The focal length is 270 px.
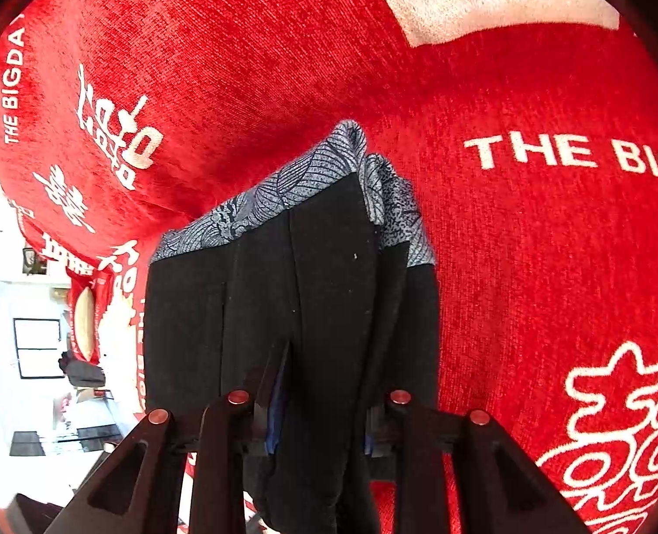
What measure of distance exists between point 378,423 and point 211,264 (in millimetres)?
152

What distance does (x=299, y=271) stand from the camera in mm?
120

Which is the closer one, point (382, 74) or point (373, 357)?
point (373, 357)

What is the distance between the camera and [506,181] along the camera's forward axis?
12.8cm

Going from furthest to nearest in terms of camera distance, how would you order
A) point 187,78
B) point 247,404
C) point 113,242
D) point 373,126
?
1. point 113,242
2. point 373,126
3. point 187,78
4. point 247,404

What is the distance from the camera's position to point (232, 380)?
0.139 meters

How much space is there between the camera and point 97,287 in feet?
3.229

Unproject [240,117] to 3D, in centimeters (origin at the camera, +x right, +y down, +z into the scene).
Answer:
(-6.4, -11.2, 16.9)

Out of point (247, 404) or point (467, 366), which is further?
point (467, 366)

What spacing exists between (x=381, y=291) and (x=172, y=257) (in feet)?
0.604

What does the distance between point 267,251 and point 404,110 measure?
5.70 inches

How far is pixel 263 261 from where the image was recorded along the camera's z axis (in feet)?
0.454

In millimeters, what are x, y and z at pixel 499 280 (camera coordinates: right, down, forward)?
(91, 6, 123)

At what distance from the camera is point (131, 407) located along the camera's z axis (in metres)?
0.443

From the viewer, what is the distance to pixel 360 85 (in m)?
0.145

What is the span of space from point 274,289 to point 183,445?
0.278ft

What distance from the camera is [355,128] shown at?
114 millimetres

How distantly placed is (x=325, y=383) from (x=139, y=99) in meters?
0.237

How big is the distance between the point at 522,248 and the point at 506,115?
9.4 centimetres

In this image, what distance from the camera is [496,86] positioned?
0.125 meters

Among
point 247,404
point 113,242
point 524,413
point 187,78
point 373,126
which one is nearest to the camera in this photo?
point 247,404

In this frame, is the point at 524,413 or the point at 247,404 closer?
the point at 247,404

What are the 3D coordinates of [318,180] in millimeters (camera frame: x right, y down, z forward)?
(-5, -40, 120)
